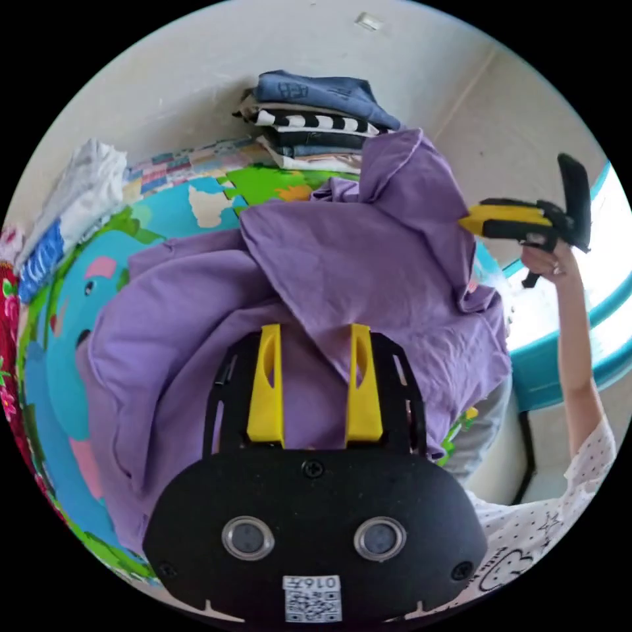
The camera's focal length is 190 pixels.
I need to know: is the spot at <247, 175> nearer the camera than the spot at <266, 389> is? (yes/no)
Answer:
no
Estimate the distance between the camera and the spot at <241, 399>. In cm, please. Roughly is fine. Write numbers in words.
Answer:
seven centimetres
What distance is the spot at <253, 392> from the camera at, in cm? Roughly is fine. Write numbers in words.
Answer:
seven centimetres
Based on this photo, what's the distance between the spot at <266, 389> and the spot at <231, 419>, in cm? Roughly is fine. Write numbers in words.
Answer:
two centimetres
